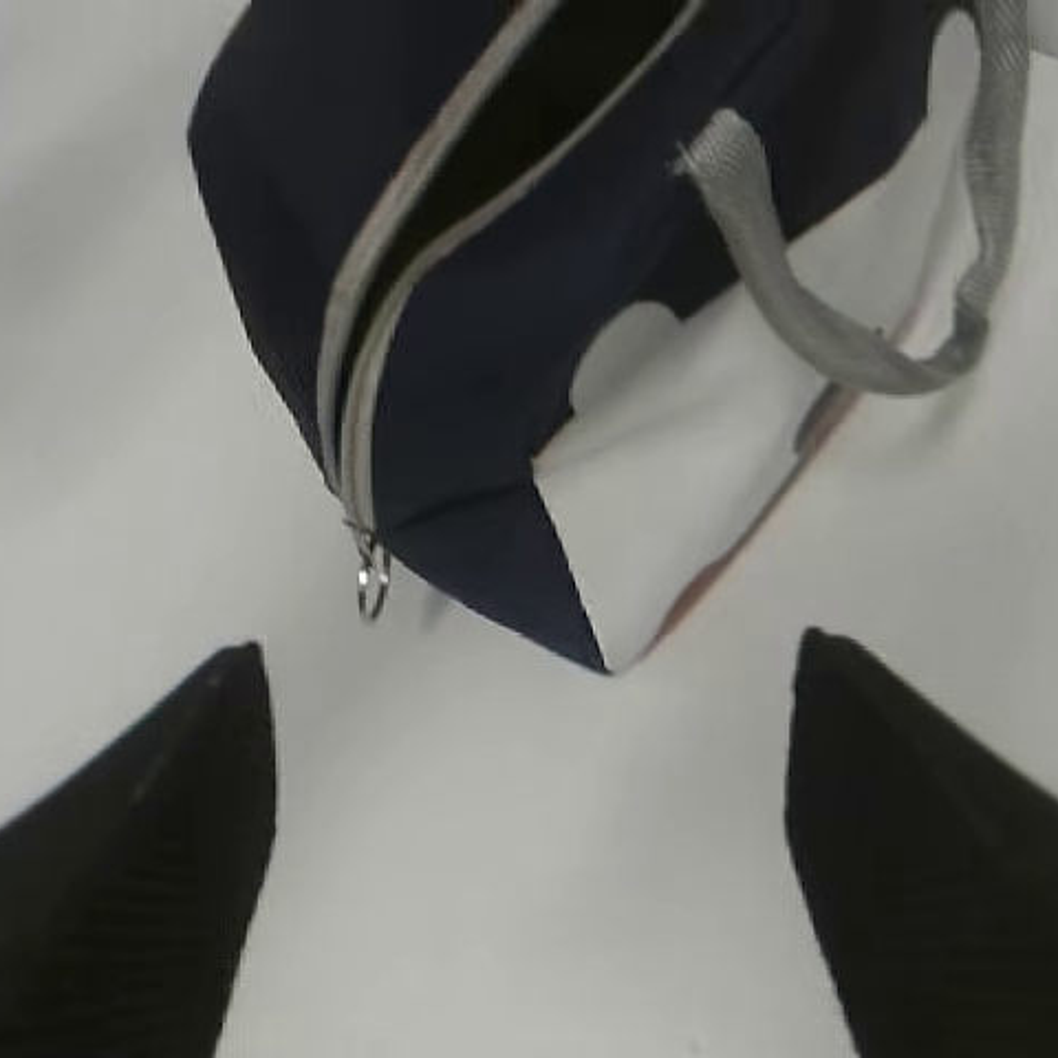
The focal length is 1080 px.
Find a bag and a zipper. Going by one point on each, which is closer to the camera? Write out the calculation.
Bag: at (505, 241), depth ≈ 23.3 cm
Zipper: at (349, 474), depth ≈ 30.1 cm
Comparison: 23.3 < 30.1
Closer to the camera: bag
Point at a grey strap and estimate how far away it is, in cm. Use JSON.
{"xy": [726, 164], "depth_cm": 20.5}
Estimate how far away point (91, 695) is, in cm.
41.4
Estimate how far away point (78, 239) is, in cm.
52.1
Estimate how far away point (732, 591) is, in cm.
40.2
